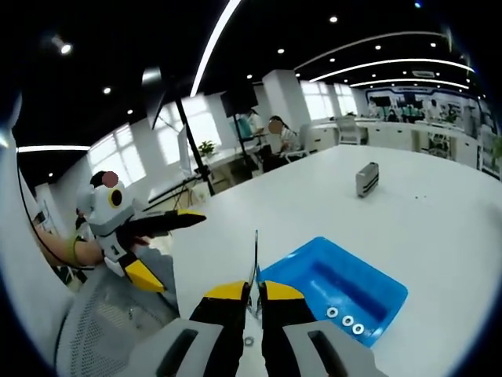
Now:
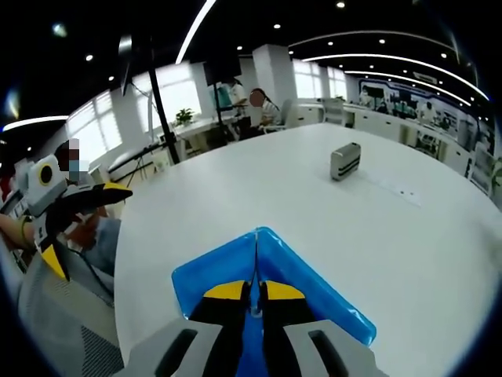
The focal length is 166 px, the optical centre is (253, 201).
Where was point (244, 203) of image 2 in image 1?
[291, 225]
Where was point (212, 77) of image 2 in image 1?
[232, 108]
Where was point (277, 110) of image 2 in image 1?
[295, 136]
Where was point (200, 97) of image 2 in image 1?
[219, 129]
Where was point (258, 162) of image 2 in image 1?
[293, 189]
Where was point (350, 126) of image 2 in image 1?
[365, 141]
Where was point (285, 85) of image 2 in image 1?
[298, 109]
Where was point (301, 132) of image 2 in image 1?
[323, 157]
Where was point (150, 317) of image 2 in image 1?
hidden
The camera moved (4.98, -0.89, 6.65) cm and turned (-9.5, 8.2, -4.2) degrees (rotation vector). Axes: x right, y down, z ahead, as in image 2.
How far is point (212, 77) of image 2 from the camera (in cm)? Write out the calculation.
In image 1: (232, 108)
Lens distortion: too large to triangulate
Depth ~ 137.8 cm
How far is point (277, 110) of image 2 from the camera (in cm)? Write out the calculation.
In image 1: (295, 136)
Lens distortion: too large to triangulate
Depth ~ 190.0 cm
